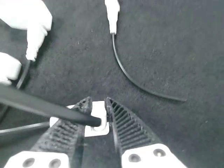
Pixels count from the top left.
In camera coordinates, the slim white plug located at column 112, row 14 has a depth of 19.5 centimeters.
Between the spot at column 128, row 73 and the spot at column 105, row 158, the one more in the foreground is the spot at column 105, row 158.
Measured from the camera, the closer of the spot at column 159, row 66 and the spot at column 8, row 73 is the spot at column 8, row 73.
Looking through the camera, the spot at column 162, row 156 is about 7.8 centimeters away.
Looking through the camera, the spot at column 180, row 55 is about 19.7 centimeters away.
The picture puts the spot at column 188, row 51 at a depth of 20.0 centimeters.
